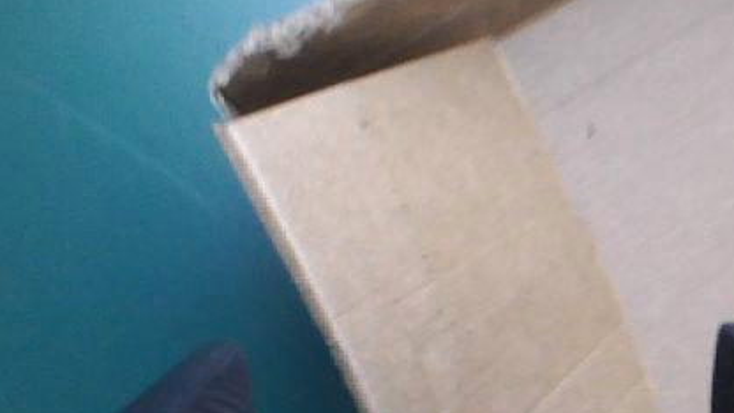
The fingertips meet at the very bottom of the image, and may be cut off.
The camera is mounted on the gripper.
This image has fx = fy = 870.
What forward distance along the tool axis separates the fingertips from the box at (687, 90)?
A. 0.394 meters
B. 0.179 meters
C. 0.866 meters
B. 0.179 meters
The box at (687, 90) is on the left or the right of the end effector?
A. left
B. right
B. right
